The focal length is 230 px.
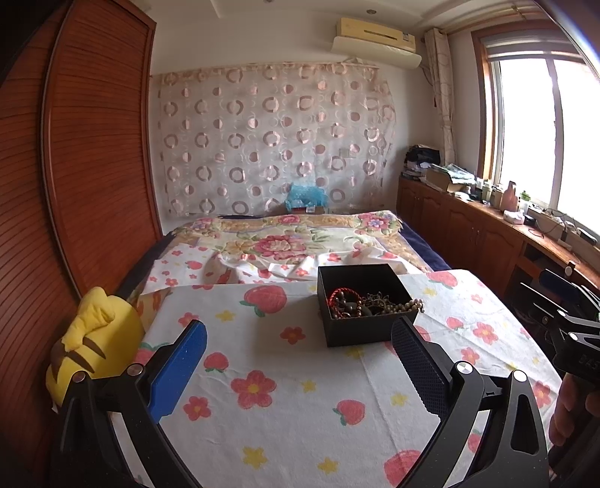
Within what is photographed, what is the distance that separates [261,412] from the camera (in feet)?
0.706

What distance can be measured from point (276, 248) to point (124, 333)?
0.838 meters

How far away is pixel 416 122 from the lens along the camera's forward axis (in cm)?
188.1

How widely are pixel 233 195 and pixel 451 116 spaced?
7.395 ft

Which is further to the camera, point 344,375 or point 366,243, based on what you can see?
point 366,243

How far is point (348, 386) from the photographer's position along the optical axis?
9.72 inches

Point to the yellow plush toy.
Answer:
[94, 338]

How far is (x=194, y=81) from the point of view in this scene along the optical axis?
148.9 cm

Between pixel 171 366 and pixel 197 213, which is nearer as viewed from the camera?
pixel 171 366

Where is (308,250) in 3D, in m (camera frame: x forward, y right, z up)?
(1.162, 0.043, 0.026)

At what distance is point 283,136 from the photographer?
1881 mm

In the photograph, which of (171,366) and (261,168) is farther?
(261,168)

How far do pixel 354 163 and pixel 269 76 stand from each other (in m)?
1.158

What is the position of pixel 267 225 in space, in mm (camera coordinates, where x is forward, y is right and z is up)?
(1418, -200, 186)

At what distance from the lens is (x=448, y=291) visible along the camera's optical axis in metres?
0.401

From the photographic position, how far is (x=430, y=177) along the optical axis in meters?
1.686

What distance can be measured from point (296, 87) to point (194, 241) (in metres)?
1.601

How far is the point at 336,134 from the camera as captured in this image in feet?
6.251
